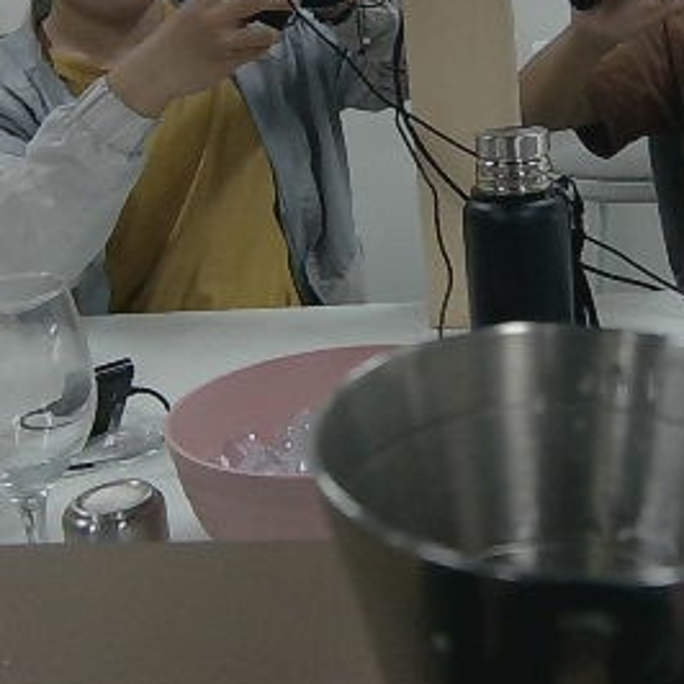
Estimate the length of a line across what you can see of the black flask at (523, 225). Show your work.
Physical size ≈ 6.7 cm
Edges: (463, 228), (569, 223)
Size in the image = √((569 - 463)² + (228 - 223)²) = 106 px
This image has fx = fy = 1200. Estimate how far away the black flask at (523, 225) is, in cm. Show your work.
Distance = focal length × physical size / size in the image = 1200 × 6.7 / 106 = 75.8 cm
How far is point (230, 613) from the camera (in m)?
0.449
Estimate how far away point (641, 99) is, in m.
1.528
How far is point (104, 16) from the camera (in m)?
1.296
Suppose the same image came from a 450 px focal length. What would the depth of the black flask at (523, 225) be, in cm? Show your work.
Distance = focal length × physical size / size in the image = 450 × 6.7 / 106 = 28.4 cm
